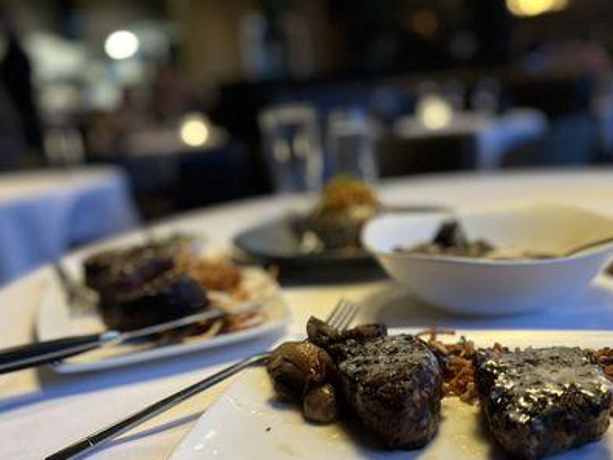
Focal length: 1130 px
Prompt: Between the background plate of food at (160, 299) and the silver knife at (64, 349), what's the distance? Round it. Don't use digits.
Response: Three inches.

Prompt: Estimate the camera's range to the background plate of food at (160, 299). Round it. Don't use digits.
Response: Thirty-two inches.

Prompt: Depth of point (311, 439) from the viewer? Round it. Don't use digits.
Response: Twenty-five inches.

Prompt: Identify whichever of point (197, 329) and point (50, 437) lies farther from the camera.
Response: Point (197, 329).

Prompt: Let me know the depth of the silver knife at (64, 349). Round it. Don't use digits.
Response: Thirty inches.

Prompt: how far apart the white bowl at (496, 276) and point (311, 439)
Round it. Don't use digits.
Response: Nine inches.

